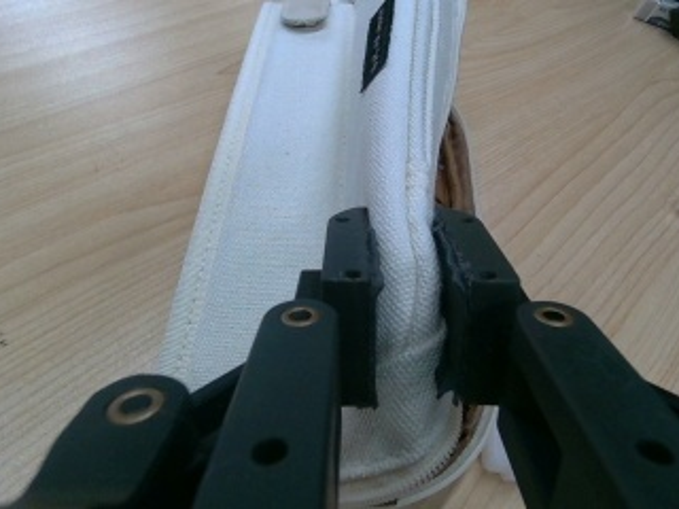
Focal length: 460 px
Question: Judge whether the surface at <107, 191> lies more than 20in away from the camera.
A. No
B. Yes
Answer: A.

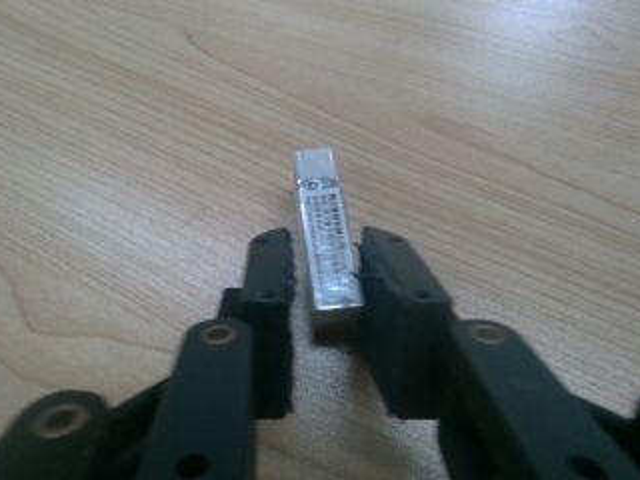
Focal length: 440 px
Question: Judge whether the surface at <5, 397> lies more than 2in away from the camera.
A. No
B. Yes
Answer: B.

